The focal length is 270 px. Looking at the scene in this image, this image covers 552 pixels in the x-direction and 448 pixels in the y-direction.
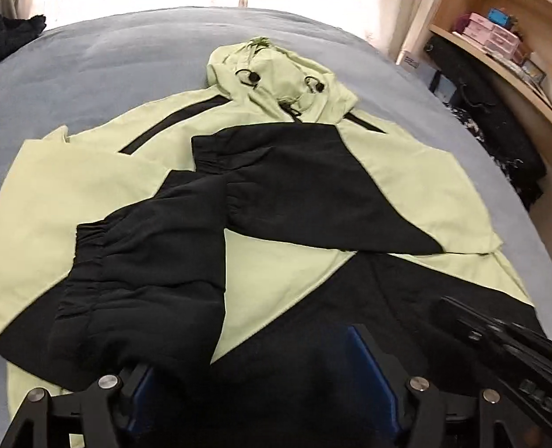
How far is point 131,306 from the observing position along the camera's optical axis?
0.367ft

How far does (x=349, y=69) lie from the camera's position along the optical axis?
57.8cm

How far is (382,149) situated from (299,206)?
0.204 m

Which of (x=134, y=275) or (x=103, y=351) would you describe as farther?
(x=134, y=275)

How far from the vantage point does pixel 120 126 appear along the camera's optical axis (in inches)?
10.48

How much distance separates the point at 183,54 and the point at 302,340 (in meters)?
0.525

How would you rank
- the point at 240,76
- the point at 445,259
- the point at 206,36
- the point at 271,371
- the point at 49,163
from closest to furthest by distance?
the point at 271,371 → the point at 49,163 → the point at 445,259 → the point at 240,76 → the point at 206,36

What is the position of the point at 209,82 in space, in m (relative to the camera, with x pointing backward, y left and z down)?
(-0.346, 0.091, -0.206)

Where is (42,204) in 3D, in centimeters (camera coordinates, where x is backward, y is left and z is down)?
(-16.8, 19.6, -2.4)

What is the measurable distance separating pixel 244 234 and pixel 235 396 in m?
0.119

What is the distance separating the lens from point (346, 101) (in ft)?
1.318

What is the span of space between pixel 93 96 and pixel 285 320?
16.07 inches

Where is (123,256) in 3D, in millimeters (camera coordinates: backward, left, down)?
(-133, 84, 16)

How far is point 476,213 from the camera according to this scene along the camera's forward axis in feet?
1.083

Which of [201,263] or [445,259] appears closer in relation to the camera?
[201,263]

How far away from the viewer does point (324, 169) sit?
27.9 cm

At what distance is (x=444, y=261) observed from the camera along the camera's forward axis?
25.1 cm

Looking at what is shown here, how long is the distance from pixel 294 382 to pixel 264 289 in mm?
65

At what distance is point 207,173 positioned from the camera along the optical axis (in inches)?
9.30

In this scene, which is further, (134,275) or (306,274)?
(306,274)

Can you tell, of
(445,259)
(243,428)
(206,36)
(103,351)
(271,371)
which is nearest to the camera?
(103,351)

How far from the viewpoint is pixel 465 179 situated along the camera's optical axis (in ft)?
1.242

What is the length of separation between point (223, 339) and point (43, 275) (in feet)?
0.436
